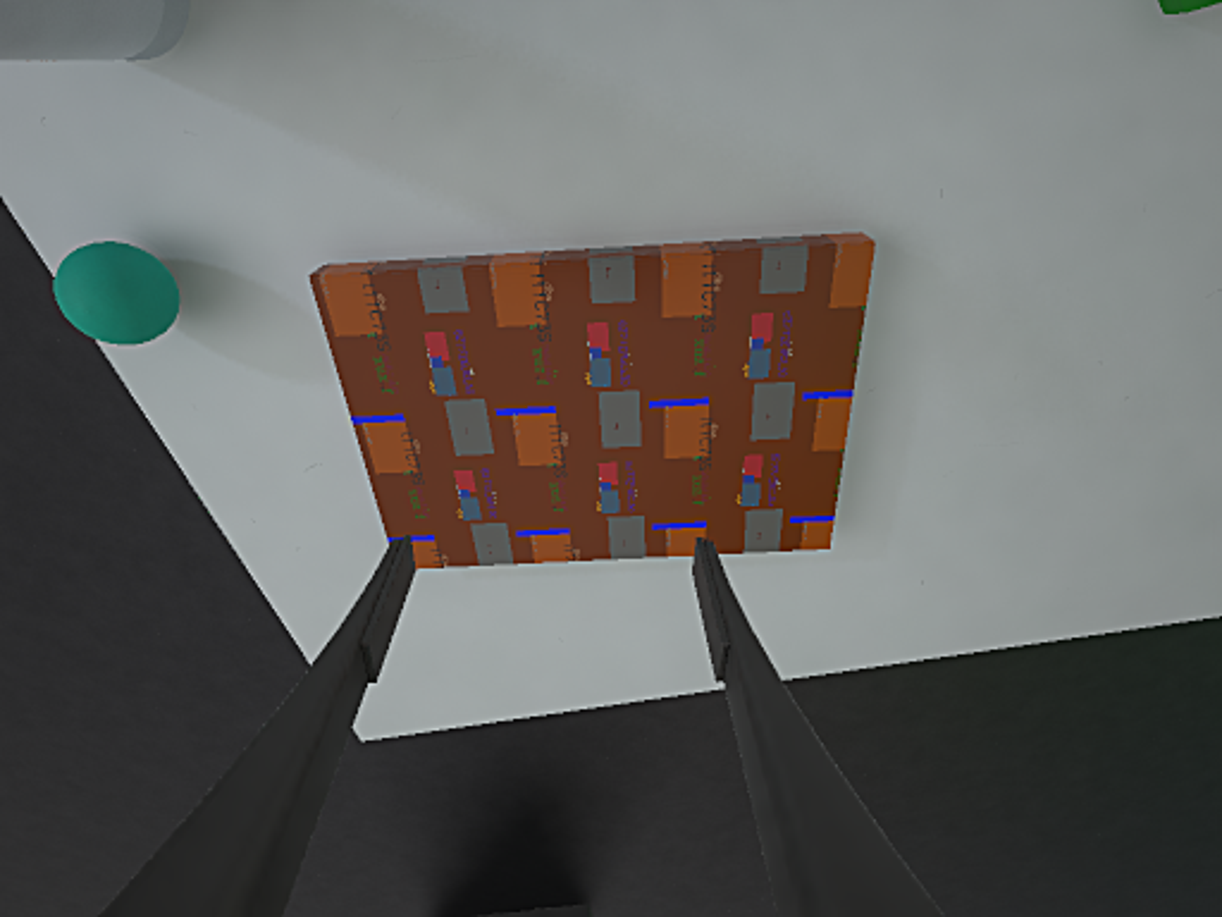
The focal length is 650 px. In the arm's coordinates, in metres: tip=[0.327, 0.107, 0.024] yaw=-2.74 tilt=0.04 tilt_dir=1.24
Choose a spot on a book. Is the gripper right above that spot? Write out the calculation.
Book: at (602, 395)
Going straight down, the gripper lands at: (574, 375)
Error right in the picture ≈ 0.013 m
Error up in the picture ≈ -0.009 m
Picture right, in the arm's axes = (cos(yaw), sin(yaw)) = (cos(-2.74), sin(-2.74)) = (-0.920, -0.391)
Picture up, in the arm's axes = (-sin(yaw), cos(yaw)) = (0.391, -0.920)
Move = error right · picture right + error up · picture up = 0.013 · (-0.920, -0.391) + (-0.009) · (0.391, -0.920) = (-0.015, 0.003) m
New position = tip + move = (0.327, 0.107) + (-0.015, 0.003) = (0.312, 0.110) m
Distance to move = √((-0.015)² + 0.003²) = 0.015 m
Lined up (within 0.02 m)? 0.015 < 0.02, so yes
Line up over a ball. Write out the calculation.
Ball: at (118, 292)
Going straight down, the gripper lands at: (574, 375)
Error right in the picture ≈ -0.164 m
Error up in the picture ≈ 0.035 m
Picture right, in the arm's axes = (cos(yaw), sin(yaw)) = (cos(-2.74), sin(-2.74)) = (-0.920, -0.391)
Picture up, in the arm's axes = (-sin(yaw), cos(yaw)) = (0.391, -0.920)
Move = error right · picture right + error up · picture up = -0.164 · (-0.920, -0.391) + 0.035 · (0.391, -0.920) = (0.165, 0.032) m
New position = tip + move = (0.327, 0.107) + (0.165, 0.032) = (0.492, 0.139) m
Distance to move = √(0.165² + 0.032²) = 0.168 m
Lined up already (within 0.02 m)? 0.168 ≥ 0.02, so no
